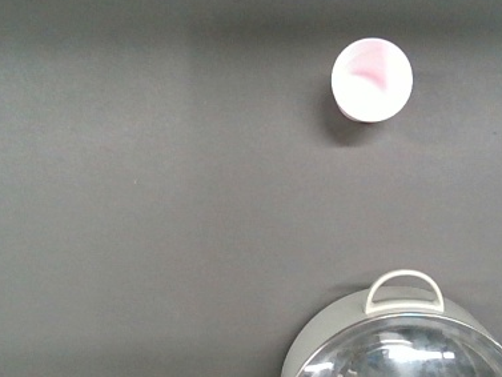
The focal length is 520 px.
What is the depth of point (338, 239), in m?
0.58
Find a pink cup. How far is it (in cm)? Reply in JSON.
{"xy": [373, 79], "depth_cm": 55.8}
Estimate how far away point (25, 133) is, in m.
0.58
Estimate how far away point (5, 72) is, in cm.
57.0
